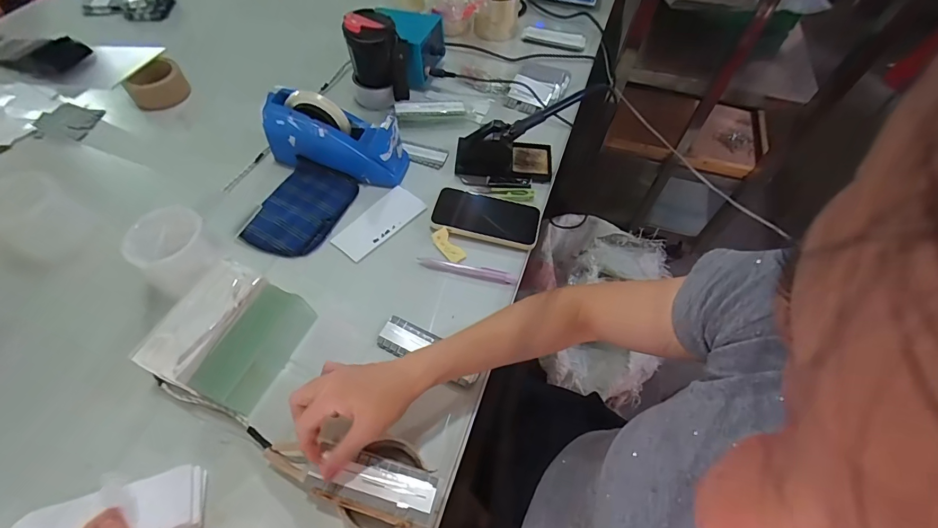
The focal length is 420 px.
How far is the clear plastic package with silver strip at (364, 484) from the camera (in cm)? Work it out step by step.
Opposite edges: (309, 466), (433, 514)
True size ≈ 13.1 cm
Size in the image = sqrt((433 - 309)^2 + (514 - 466)^2) = 133 px
Distance = focal length * true size / size in the image = 420 * 13.1 / 133 = 41.4 cm
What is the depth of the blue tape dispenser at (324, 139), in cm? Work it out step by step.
Opposite edges: (262, 120), (408, 154)
True size ≈ 23.3 cm
Size in the image = sqrt((408 - 262)^2 + (154 - 120)^2) = 150 px
Distance = focal length * true size / size in the image = 420 * 23.3 / 150 = 65.2 cm
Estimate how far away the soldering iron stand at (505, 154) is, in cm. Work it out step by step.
Opposite edges: (457, 149), (551, 152)
True size ≈ 15.3 cm
Size in the image = sqrt((551 - 457)^2 + (152 - 149)^2) = 94 px
Distance = focal length * true size / size in the image = 420 * 15.3 / 94 = 68.4 cm
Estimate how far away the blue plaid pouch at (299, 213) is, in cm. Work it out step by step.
Opposite edges: (331, 169), (268, 253)
True size ≈ 15.7 cm
Size in the image = sqrt((331 - 268)^2 + (253 - 169)^2) = 105 px
Distance = focal length * true size / size in the image = 420 * 15.7 / 105 = 62.8 cm
